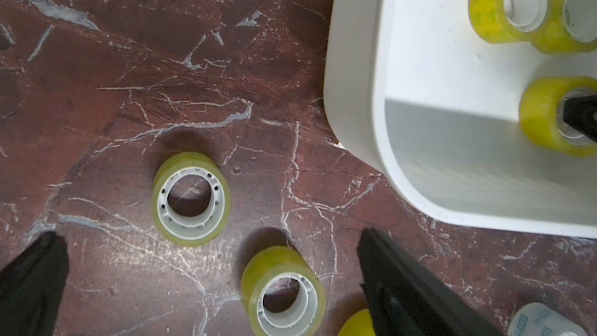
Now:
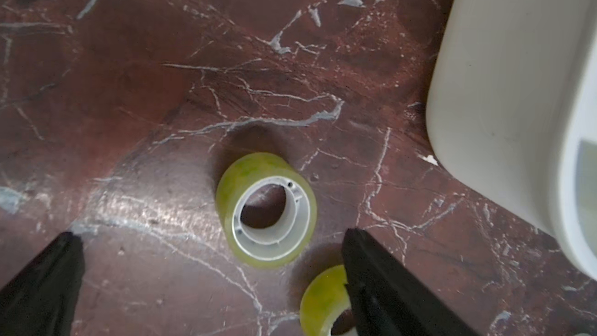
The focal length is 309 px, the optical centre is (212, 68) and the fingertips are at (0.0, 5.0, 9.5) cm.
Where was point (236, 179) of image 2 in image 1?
[162, 175]
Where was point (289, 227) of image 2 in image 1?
[211, 211]
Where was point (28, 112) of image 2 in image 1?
out of view
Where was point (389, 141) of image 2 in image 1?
[300, 133]
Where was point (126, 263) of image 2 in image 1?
[81, 255]
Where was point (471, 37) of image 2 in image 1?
[338, 38]
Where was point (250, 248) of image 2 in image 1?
[180, 232]
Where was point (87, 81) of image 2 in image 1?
[39, 107]
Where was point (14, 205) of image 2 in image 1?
out of view
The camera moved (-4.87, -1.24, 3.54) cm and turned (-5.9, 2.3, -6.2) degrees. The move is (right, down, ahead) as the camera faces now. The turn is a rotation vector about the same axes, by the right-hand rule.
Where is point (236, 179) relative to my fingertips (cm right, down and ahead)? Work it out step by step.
Match in image 1: (162, 175)
Lens distortion: small
Corrected for the turn = (162, 175) rotated by (5.9, -2.3, 6.2) degrees = (141, 135)
Shift in x = 141 - 236 = -95 px
Pixels from centre = 141 - 212 = -71 px
Depth = (focal length × move right - pixels from centre × move ahead) / shift = (309 × (-4.87) - (-71) × 3.54) / (-95) = (-1504.83 - (-251.34)) / (-95) = -1253.49 / (-95) = 13.2 cm
Right of the camera ≈ 1.0 cm
Down from the camera ≈ 4.5 cm
Offset = (right, down, depth) - fingertips = (1.0, 4.5, 13.2) - (0.0, 5.0, 9.5) = (1.0, -0.5, 3.7) cm
Between the fingers? no
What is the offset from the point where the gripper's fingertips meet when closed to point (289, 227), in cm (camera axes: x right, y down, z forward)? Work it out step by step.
Match in image 1: (211, 211)
Lens distortion: small
Corrected for the turn = (211, 211) rotated by (5.9, -2.3, 6.2) degrees = (186, 173)
Shift in x = 186 - 289 = -103 px
Pixels from centre = 186 - 212 = -26 px
Depth = (focal length × move right - pixels from centre × move ahead) / shift = (309 × (-4.87) - (-26) × 3.54) / (-103) = (-1504.83 - (-92.04)) / (-103) = -1412.79 / (-103) = 13.7 cm
Right of the camera ≈ 3.4 cm
Down from the camera ≈ 6.6 cm
Offset = (right, down, depth) - fingertips = (3.4, 6.6, 13.7) - (0.0, 5.0, 9.5) = (3.4, 1.6, 4.2) cm
Between the fingers? no
